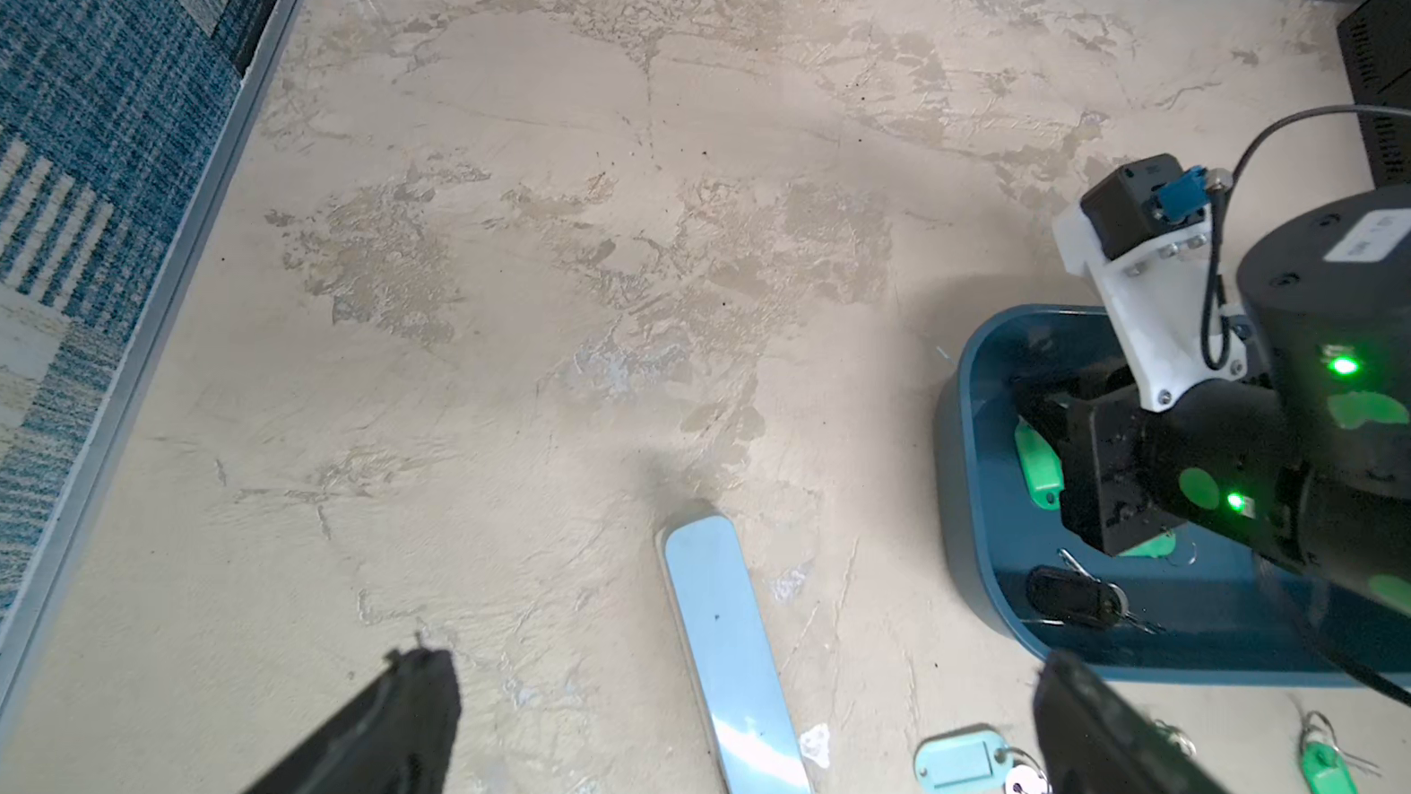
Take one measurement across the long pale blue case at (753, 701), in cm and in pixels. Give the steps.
True size ≈ 3.2 cm
Edge pixels: (706, 715), (782, 694)
Apparent size = √((782 − 706)² + (715 − 694)²) = 79 px
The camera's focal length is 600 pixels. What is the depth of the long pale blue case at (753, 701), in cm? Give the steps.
Depth = focal length × true size ÷ apparent size = 600 × 3.2 ÷ 79 = 24.3 cm
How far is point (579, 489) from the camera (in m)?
0.33
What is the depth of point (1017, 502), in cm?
34.2
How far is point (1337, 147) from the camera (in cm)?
46.1
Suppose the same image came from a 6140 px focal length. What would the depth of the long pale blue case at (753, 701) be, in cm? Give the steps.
Depth = focal length × true size ÷ apparent size = 6140 × 3.2 ÷ 79 = 248.7 cm
